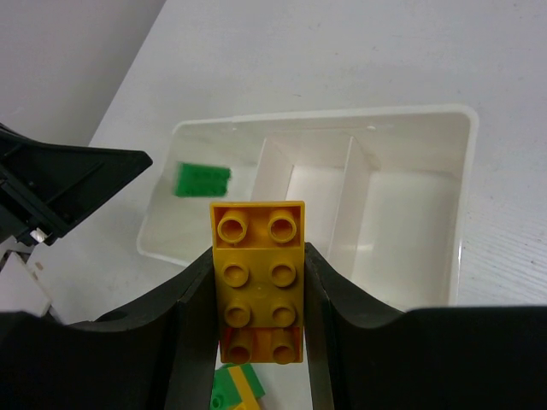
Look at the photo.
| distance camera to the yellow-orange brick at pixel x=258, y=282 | 4.6 inches |
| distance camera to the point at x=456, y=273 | 7.4 inches |
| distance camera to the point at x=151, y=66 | 23.2 inches |
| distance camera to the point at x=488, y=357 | 1.2 inches |
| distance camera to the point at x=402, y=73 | 13.5 inches |
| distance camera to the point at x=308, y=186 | 13.9 inches |
